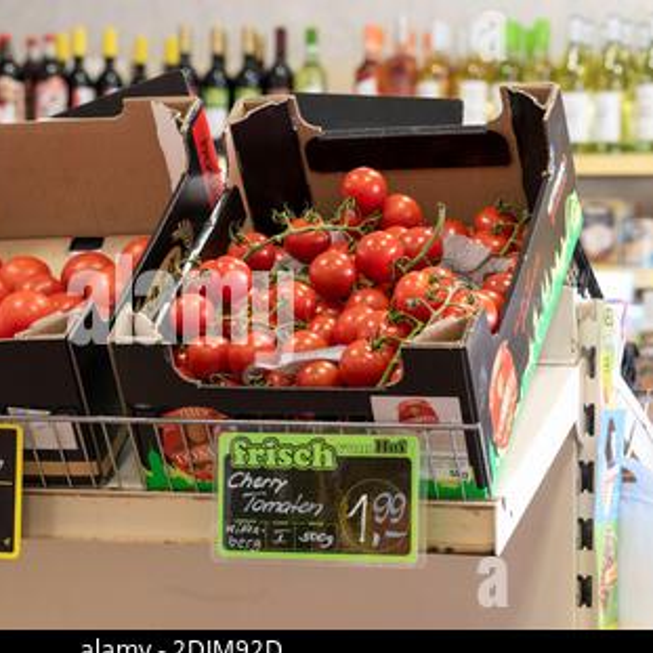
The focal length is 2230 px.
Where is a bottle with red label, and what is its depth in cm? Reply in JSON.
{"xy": [51, 82], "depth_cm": 490.3}
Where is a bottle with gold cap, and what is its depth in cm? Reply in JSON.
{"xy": [217, 85], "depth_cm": 490.0}
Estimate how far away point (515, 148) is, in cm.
238.0
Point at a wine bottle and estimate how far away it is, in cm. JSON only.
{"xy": [612, 91], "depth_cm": 449.3}
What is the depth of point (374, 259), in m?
2.292
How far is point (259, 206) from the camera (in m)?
2.448
